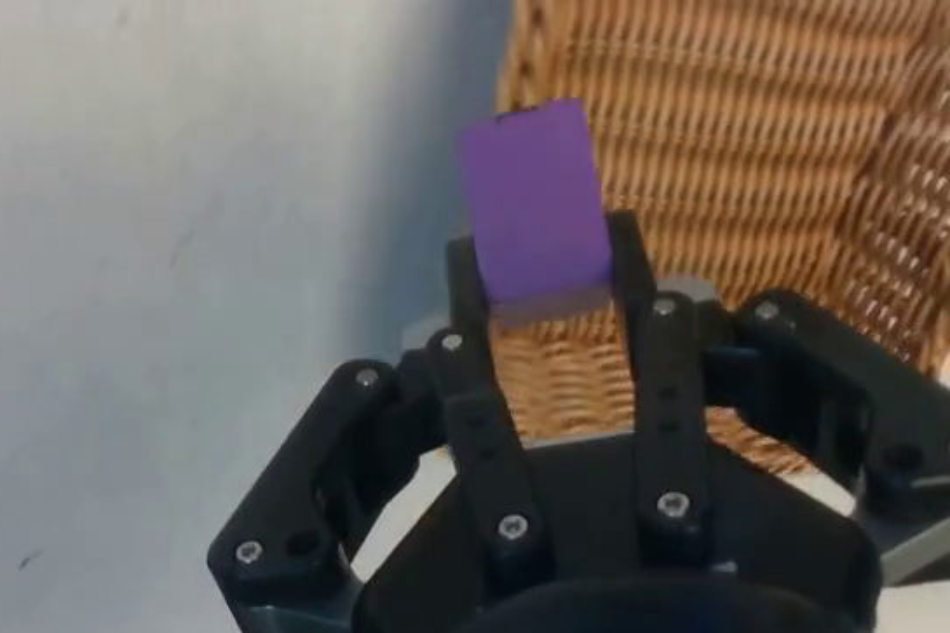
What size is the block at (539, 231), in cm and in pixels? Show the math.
True span ~ 4.1 cm
Opposite edges: (518, 112), (556, 318)
Span in pixels = sqrt((556 - 518)**2 + (318 - 112)**2) = 209 px
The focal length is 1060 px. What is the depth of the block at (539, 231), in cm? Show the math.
Depth = focal length * true span / span in pixels = 1060 * 4.1 / 209 = 20.8 cm
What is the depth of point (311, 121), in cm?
37.6
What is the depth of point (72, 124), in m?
0.370
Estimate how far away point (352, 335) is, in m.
0.429
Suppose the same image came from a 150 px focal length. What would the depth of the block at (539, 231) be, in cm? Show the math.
Depth = focal length * true span / span in pixels = 150 * 4.1 / 209 = 2.9 cm
